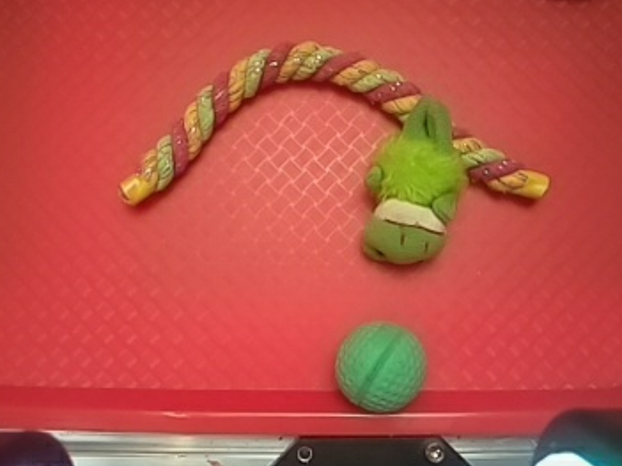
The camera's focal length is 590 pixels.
Does the spot at pixel [358, 380] or the spot at pixel [163, 280] sit farther from the camera?
The spot at pixel [163, 280].
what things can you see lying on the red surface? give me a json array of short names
["twisted rope", "green plush toy", "green ball"]
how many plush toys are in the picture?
there is one plush toy.
How much distance separates the camera from the ball at pixel [381, 367]? Report lengths in centimetres.
I'd estimate 24.5cm.
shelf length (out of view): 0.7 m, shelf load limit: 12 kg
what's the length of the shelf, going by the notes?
0.7 m
Say the depth of the spot at pixel [309, 93]. Report lengths in centimetres.
Estimated at 29.8cm.
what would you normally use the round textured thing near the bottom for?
it's normally used for playing, like throwing, bouncing or fetching.
